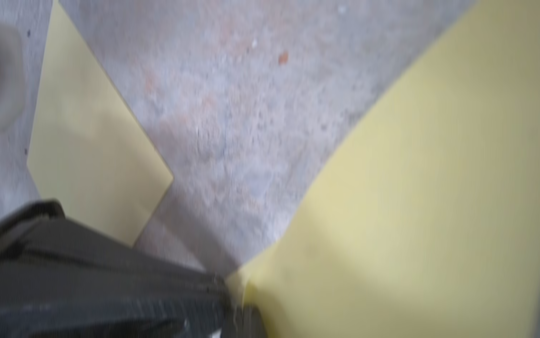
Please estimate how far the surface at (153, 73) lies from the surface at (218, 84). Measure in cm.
4.0
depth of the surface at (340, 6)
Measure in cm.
7.1
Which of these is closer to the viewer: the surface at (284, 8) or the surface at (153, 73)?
surface at (284, 8)
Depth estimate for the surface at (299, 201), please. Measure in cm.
8.2
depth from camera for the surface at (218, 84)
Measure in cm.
9.3
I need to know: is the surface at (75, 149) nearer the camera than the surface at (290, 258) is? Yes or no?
No
